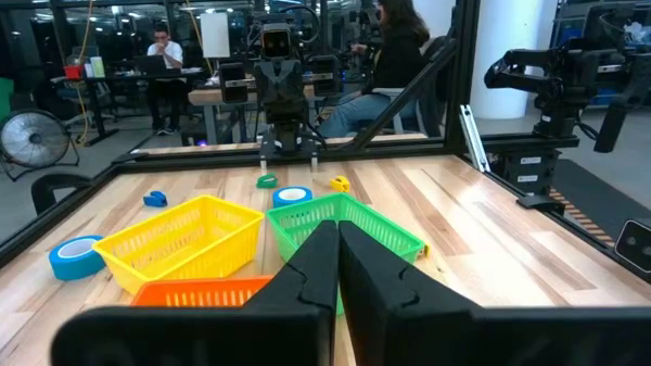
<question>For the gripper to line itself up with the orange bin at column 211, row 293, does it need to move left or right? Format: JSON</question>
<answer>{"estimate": "left"}</answer>
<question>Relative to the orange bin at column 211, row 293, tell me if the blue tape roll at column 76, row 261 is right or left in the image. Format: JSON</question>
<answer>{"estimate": "left"}</answer>
